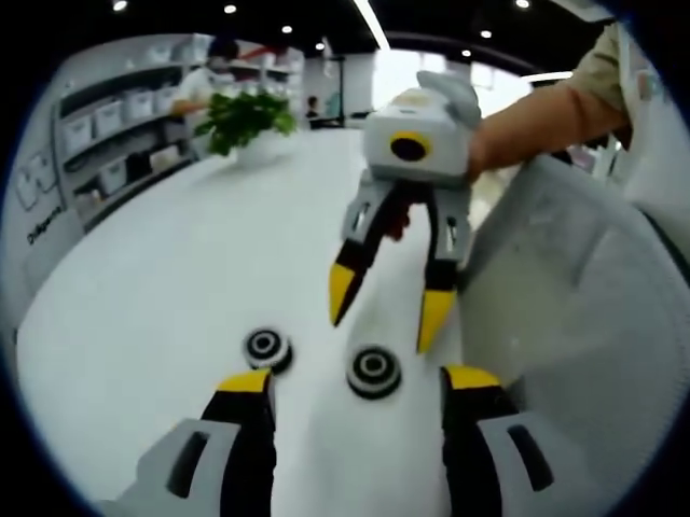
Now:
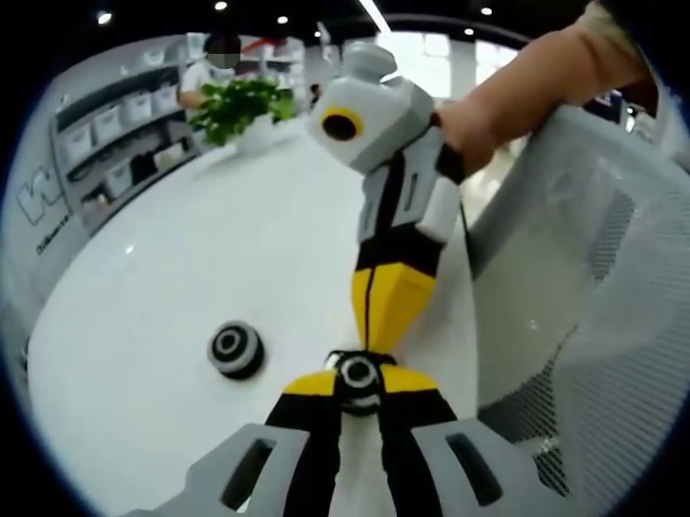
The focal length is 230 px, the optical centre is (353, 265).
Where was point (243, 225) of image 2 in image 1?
[257, 238]
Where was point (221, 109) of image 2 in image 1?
[227, 119]
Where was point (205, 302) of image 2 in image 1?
[229, 307]
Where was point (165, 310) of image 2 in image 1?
[185, 313]
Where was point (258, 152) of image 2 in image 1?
[259, 165]
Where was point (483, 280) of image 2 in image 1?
[469, 295]
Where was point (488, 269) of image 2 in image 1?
[475, 285]
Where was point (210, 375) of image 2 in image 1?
[242, 372]
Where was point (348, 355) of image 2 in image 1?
[371, 349]
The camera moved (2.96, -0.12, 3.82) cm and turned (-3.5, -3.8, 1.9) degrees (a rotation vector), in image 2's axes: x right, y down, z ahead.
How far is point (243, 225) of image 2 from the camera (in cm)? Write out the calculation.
Match in image 1: (257, 238)
Lens distortion: too large to triangulate
Estimated depth ≈ 29.5 cm
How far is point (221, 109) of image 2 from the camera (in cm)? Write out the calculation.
Match in image 1: (227, 119)
Lens distortion: too large to triangulate
Estimated depth ≈ 49.4 cm
